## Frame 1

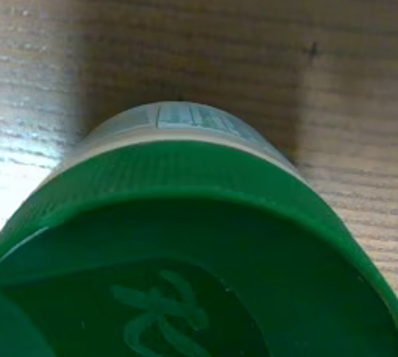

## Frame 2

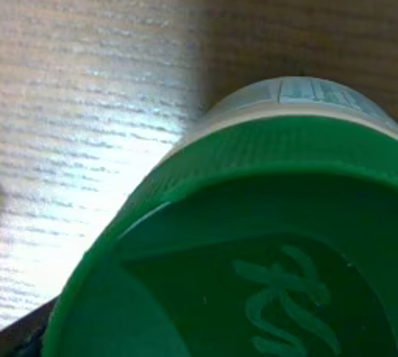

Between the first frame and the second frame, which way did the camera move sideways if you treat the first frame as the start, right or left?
left

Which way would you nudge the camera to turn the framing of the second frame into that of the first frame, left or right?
right

